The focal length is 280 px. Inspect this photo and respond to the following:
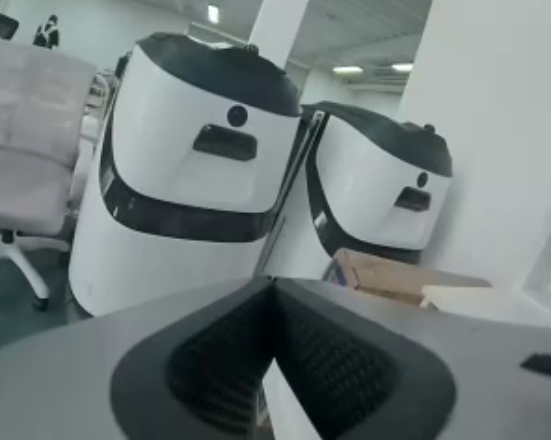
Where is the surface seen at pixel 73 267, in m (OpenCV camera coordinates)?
(-0.617, 0.177, 0.786)

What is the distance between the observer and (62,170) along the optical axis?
97.6cm

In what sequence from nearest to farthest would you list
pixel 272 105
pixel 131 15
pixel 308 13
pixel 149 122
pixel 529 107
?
pixel 149 122 < pixel 272 105 < pixel 529 107 < pixel 308 13 < pixel 131 15

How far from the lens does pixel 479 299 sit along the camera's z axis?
0.552 metres

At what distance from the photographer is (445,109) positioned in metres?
1.196

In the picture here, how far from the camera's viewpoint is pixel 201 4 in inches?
162.74

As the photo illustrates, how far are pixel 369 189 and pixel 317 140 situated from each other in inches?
10.84

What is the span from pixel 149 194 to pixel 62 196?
504 mm

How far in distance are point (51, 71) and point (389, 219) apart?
1.405m

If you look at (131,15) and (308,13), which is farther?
(131,15)

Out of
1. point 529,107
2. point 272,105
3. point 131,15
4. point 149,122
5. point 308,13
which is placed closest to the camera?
point 149,122

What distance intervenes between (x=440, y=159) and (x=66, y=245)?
1.610 m

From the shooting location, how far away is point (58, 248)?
1.178 m

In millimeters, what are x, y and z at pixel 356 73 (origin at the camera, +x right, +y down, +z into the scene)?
(1752, -3003, 5233)

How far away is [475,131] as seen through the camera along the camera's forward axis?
3.373 feet

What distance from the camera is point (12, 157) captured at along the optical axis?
2.855ft

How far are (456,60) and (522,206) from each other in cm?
80.7

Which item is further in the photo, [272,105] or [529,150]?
[529,150]

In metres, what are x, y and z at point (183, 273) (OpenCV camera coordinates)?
(-0.251, 0.153, 0.778)

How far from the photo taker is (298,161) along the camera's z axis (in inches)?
41.95

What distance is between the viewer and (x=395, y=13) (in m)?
2.586

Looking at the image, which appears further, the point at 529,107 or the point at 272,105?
the point at 529,107

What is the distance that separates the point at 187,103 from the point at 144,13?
5.782 meters
